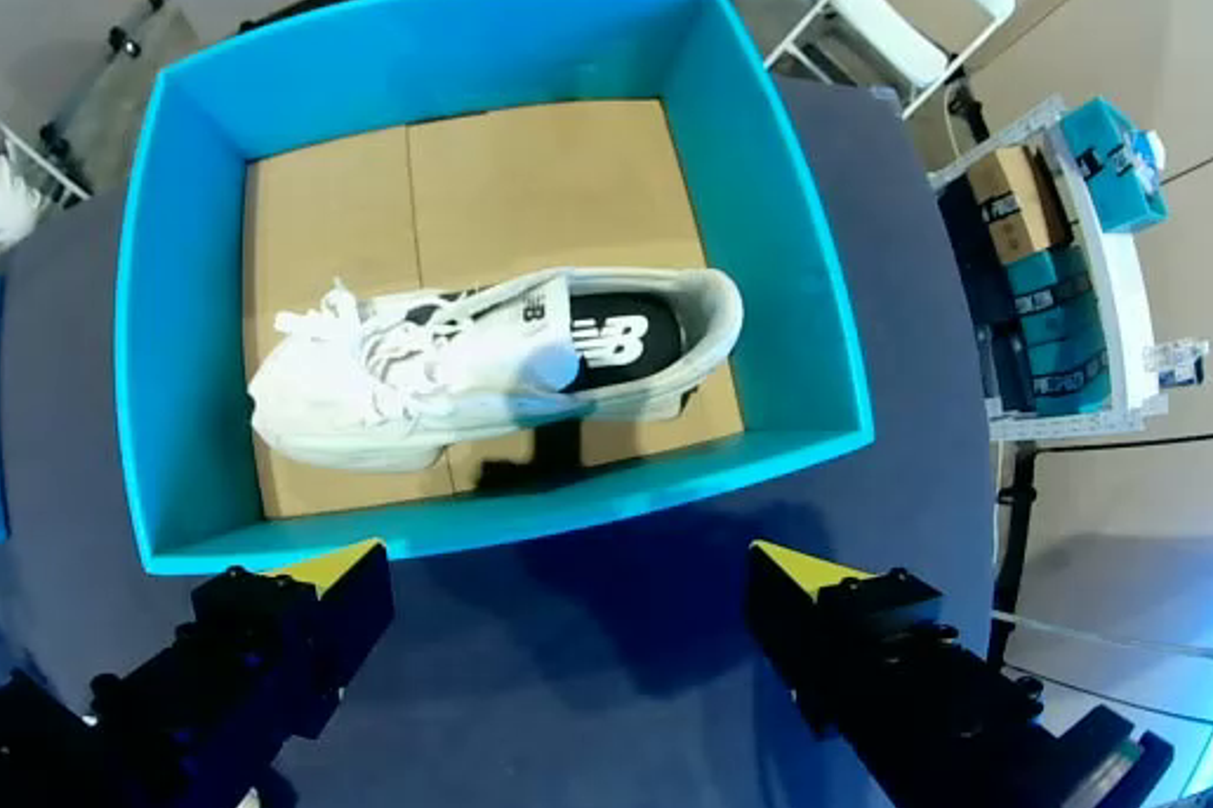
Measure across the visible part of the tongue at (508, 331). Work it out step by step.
Real size ≈ 4.3 cm
Edge pixels: (508, 300), (508, 389)
Size in pixels = 389 - 300 = 89 px
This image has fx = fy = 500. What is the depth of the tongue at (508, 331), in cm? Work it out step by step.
Distance = focal length × real size / size in pixels = 500 × 4.3 / 89 = 24.2 cm
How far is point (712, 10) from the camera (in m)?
0.253
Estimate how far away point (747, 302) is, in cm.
31.4
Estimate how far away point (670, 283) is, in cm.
25.8
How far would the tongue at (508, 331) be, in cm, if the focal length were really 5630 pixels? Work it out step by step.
Distance = focal length × real size / size in pixels = 5630 × 4.3 / 89 = 272.0 cm
